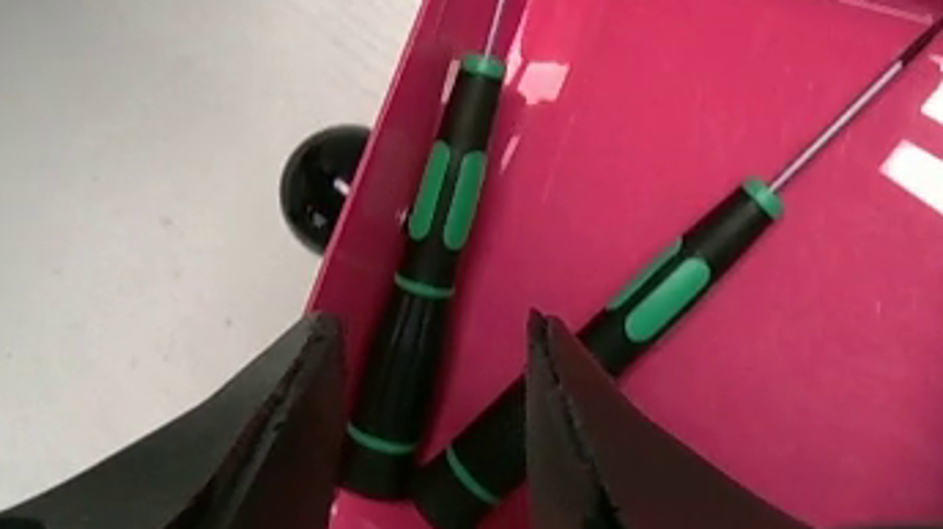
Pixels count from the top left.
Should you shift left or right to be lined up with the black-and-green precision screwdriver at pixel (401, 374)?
Left
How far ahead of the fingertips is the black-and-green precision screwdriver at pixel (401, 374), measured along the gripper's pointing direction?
37 mm
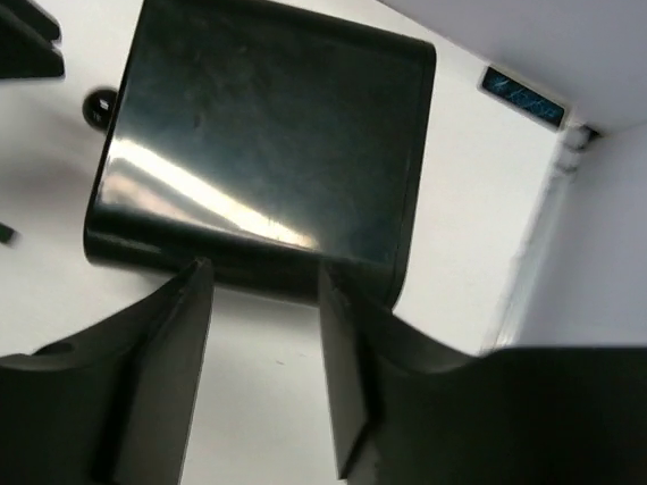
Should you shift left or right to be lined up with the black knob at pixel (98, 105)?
Left
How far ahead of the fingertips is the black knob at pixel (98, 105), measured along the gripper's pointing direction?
151 mm
